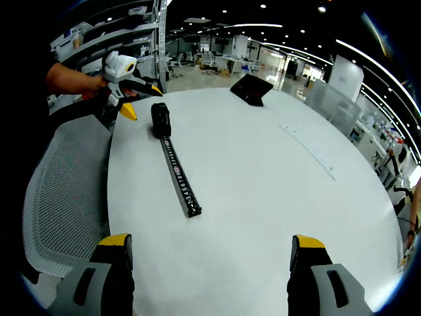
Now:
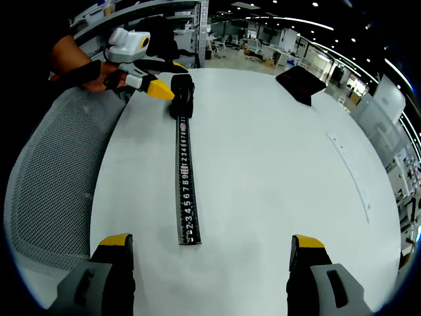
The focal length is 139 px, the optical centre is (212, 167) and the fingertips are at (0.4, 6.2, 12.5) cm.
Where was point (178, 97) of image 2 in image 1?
[160, 121]
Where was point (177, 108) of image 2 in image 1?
[159, 129]
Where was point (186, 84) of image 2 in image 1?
[163, 111]
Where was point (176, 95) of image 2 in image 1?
[157, 120]
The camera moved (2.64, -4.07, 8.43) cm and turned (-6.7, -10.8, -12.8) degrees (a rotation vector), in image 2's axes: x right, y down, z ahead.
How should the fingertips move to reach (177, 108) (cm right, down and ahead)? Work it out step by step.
Match in image 1: (159, 129)
Lens distortion: too large to triangulate
Depth by eye ≈ 25.7 cm
Right of the camera ≈ -6.9 cm
Down from the camera ≈ -11.9 cm
Offset = (right, down, depth) − fingertips = (-6.9, -11.9, 25.7) − (0.4, 6.2, 12.5) = (-7.3, -18.1, 13.2) cm
Between the fingers? no
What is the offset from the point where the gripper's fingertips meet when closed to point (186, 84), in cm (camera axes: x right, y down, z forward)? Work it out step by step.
Match in image 1: (163, 111)
Lens distortion: large, but it mostly cancels out here
Without the rotation = (163, 111) rotated by (6.7, 10.8, 12.8) degrees = (204, 87)
Parallax in x = 204 − 186 = 18 px
Pixels from centre = 204 − 212 = -8 px
Depth = (focal length × move right − pixels from centre × move ahead) / parallax = (139 × 2.64 − (-8) × 8.43) / 18 = (366.96 − (-67.44)) / 18 = 434.4 / 18 = 24.1 cm
Right of the camera ≈ -5.2 cm
Down from the camera ≈ -16.6 cm
Offset = (right, down, depth) − fingertips = (-5.2, -16.6, 24.1) − (0.4, 6.2, 12.5) = (-5.6, -22.8, 11.6) cm
Between the fingers? no
